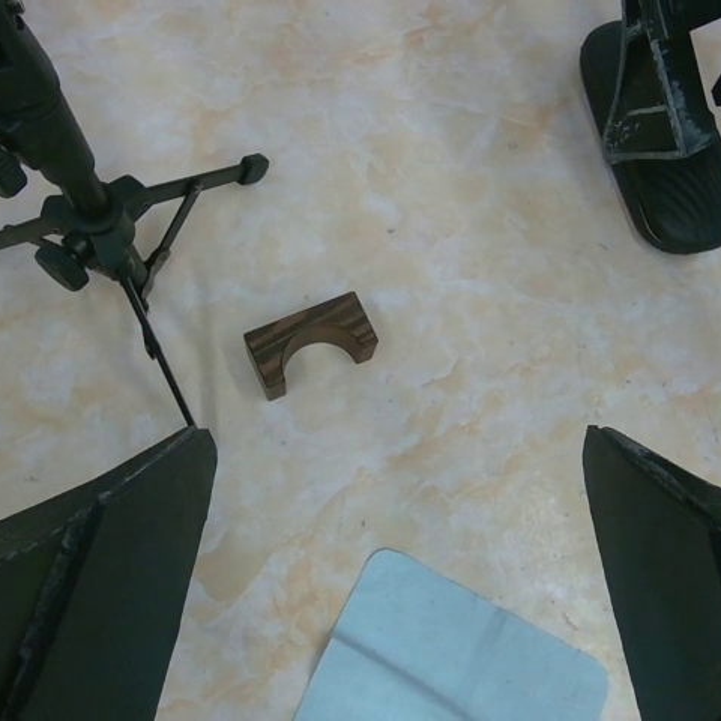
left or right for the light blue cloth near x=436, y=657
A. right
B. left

A

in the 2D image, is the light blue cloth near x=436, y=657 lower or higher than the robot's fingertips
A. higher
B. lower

B

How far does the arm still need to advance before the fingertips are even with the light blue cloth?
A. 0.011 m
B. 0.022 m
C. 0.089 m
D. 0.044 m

A

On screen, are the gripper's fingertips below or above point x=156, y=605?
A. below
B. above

B

